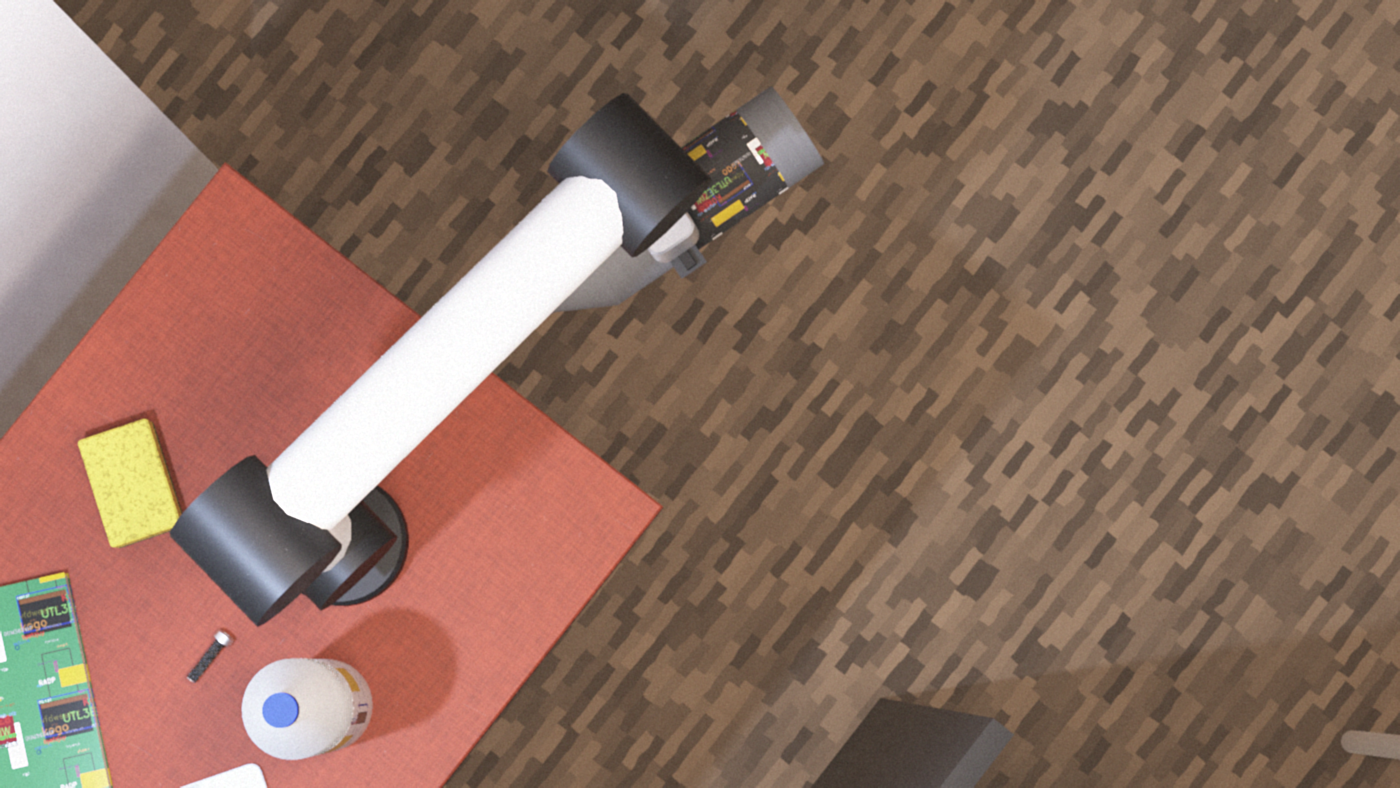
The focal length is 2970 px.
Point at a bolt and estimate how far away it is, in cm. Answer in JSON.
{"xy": [210, 655], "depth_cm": 281.8}
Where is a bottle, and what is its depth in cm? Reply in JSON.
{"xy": [306, 707], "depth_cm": 254.8}
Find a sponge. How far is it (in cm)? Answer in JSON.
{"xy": [131, 483], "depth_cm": 281.4}
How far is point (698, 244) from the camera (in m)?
2.747
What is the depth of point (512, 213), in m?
3.784
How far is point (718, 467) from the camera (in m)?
3.754
